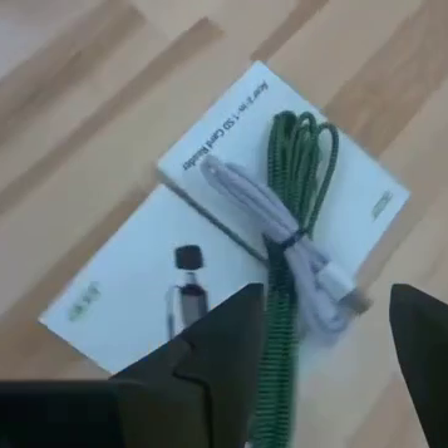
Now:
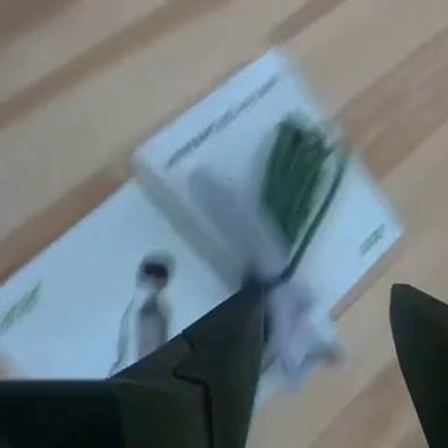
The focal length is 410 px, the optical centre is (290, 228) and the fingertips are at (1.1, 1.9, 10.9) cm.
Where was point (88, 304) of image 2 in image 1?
[136, 292]
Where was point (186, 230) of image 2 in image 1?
[208, 217]
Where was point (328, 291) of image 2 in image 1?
[348, 253]
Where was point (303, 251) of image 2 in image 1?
[315, 218]
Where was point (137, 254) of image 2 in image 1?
[171, 243]
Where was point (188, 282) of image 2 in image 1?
[221, 260]
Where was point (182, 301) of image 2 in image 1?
[215, 278]
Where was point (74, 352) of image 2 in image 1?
[130, 334]
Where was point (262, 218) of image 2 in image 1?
[270, 197]
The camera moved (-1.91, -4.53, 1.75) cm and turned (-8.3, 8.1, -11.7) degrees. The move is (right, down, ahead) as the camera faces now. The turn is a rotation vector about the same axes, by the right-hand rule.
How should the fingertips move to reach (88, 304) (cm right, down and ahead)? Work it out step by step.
Same point in image 1: (136, 292)
Lens distortion: small
Corrected for the turn = (136, 292) rotated by (8.3, -8.1, 11.7) degrees = (63, 194)
Parallax in y = 194 - 304 = -110 px
Pixels from centre = 194 - 228 = -34 px
Depth = (focal length · move down - pixels from centre · move ahead) / parallax = (410 · (-4.53) - (-34) · 1.75) / (-110) = (-1857.3 - (-59.5)) / (-110) = -1797.8 / (-110) = 16.3 cm
Right of the camera = (x - centre x) · depth / focal length = (88 - 290) · 16.3 / 410 = -8.0 cm
Down from the camera = (y - centre y) · depth / focal length = (304 - 228) · 16.3 / 410 = 3.0 cm
Offset = (right, down, depth) - fingertips = (-8.0, 3.0, 16.3) - (1.1, 1.9, 10.9) = (-9.1, 1.1, 5.4) cm
Would closing now pinch that exact spot? no
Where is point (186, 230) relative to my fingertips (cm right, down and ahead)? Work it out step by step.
Same point in image 1: (208, 217)
Lens distortion: small
Corrected for the turn = (208, 217) rotated by (8.3, -8.1, 11.7) degrees = (154, 132)
Parallax in y = 132 - 230 = -98 px
Pixels from centre = 132 - 228 = -96 px
Depth = (focal length · move down - pixels from centre · move ahead) / parallax = (410 · (-4.53) - (-96) · 1.75) / (-98) = (-1857.3 - (-168)) / (-98) = -1689.3 / (-98) = 17.2 cm
Right of the camera = (x - centre x) · depth / focal length = (186 - 290) · 17.2 / 410 = -4.4 cm
Down from the camera = (y - centre y) · depth / focal length = (230 - 228) · 17.2 / 410 = 0.1 cm
Offset = (right, down, depth) - fingertips = (-4.4, 0.1, 17.2) - (1.1, 1.9, 10.9) = (-5.5, -1.8, 6.3) cm
Would closing now pinch that exact spot? no
